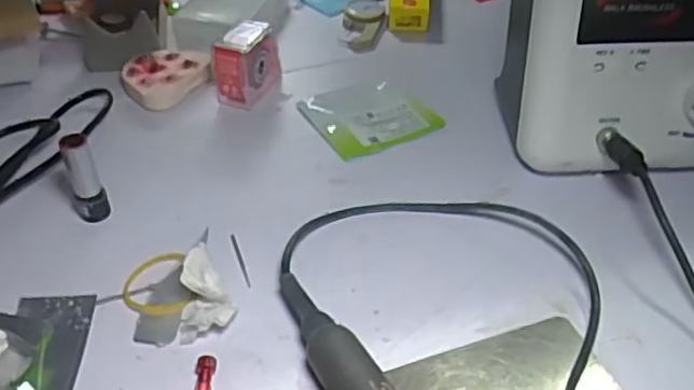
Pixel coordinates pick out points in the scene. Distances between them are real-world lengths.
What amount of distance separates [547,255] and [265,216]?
0.177 m

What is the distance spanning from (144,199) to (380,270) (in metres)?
0.164

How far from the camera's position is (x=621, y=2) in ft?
1.254

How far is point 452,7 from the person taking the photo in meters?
0.639

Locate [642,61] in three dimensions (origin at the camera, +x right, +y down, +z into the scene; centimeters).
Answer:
(18.2, -8.2, 40.0)

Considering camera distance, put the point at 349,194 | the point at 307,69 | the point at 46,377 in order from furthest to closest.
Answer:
the point at 307,69 → the point at 349,194 → the point at 46,377

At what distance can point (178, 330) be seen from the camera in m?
0.350

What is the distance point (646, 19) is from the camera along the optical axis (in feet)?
1.276

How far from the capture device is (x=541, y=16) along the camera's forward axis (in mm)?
403

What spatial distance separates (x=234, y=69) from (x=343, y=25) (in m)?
0.162

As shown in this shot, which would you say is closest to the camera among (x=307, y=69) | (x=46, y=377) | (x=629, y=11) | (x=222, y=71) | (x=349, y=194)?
(x=46, y=377)

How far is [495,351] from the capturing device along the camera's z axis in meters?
0.344

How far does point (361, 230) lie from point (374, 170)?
0.209ft

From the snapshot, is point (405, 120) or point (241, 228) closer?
point (241, 228)

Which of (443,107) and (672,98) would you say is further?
(443,107)

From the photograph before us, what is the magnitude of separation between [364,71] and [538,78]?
6.80 inches

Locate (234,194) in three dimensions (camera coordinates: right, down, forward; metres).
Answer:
(-0.075, 0.000, 0.434)

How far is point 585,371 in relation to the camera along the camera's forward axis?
0.336 m

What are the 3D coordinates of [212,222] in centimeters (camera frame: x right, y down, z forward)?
(-8.6, 1.8, 41.5)

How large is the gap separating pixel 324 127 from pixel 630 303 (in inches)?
9.56

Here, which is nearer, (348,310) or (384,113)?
(348,310)

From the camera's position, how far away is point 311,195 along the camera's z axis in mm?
435

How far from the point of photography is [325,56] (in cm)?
56.8
